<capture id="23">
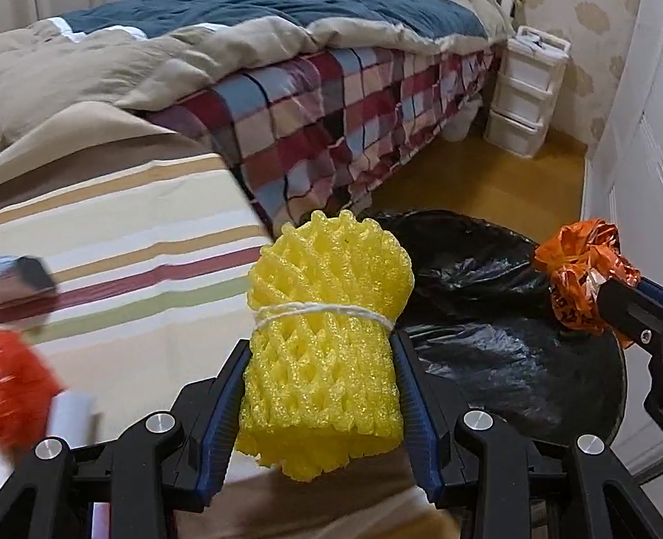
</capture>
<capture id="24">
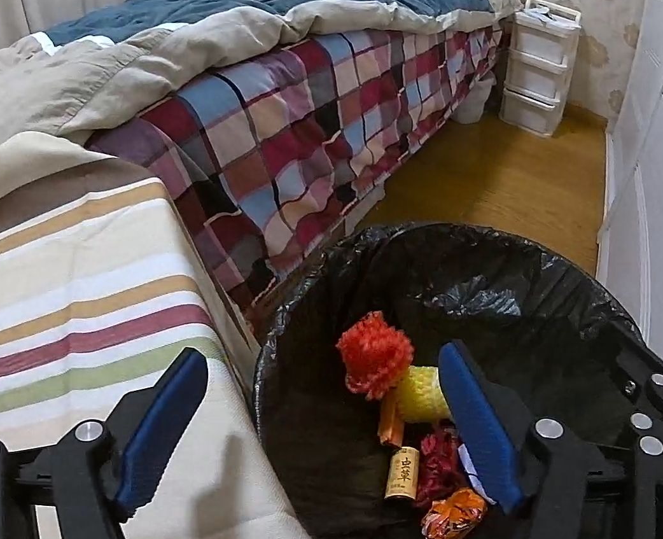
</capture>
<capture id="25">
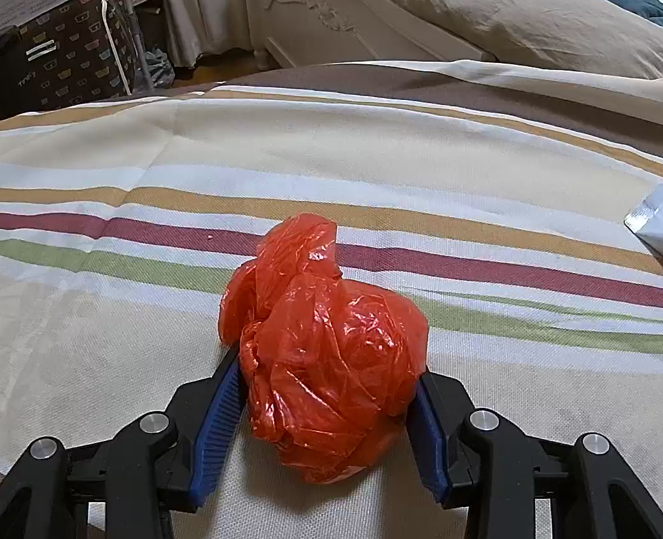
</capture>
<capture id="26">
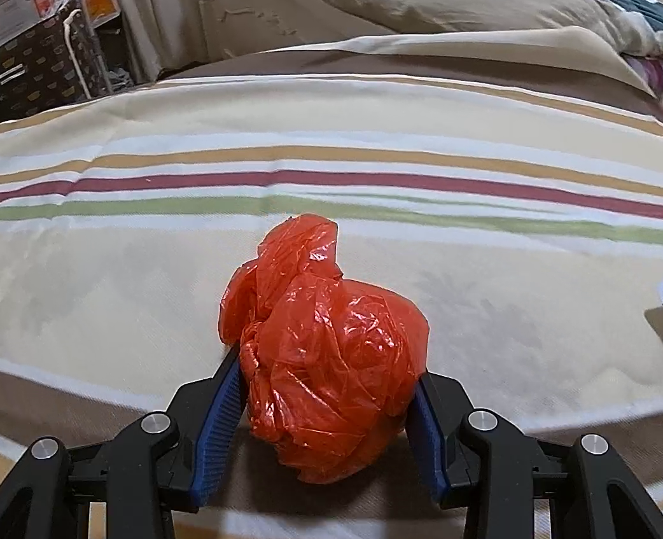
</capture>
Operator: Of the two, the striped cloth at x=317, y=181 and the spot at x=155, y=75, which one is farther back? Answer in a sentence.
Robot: Of the striped cloth at x=317, y=181 and the spot at x=155, y=75, the camera is farther from the spot at x=155, y=75.
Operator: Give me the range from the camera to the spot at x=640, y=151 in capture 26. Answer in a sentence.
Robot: The estimated depth of the spot at x=640, y=151 in capture 26 from the camera is 20.9 cm.
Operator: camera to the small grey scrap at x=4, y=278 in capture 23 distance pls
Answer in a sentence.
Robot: The z-distance from the camera to the small grey scrap at x=4, y=278 in capture 23 is 15.5 cm.
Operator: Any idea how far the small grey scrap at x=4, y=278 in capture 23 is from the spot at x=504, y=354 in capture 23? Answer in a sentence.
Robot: The actual distance between the small grey scrap at x=4, y=278 in capture 23 and the spot at x=504, y=354 in capture 23 is close to 39.9 cm.
